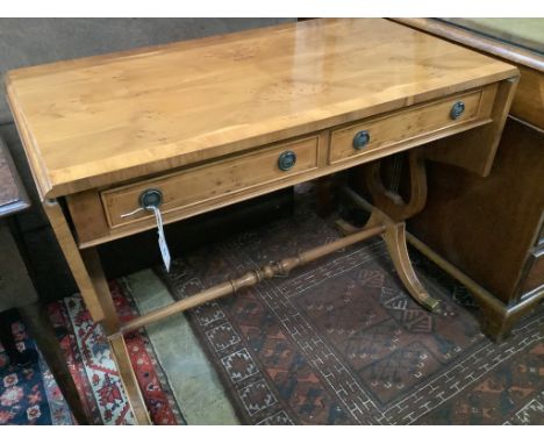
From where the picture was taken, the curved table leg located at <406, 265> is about 205 centimeters away.
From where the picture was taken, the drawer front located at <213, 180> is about 135 centimeters away.
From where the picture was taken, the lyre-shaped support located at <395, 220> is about 202 centimeters away.
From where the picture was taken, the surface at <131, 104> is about 140 centimeters away.
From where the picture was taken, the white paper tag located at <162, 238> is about 135 centimeters away.
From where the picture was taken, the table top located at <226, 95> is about 143 centimeters away.
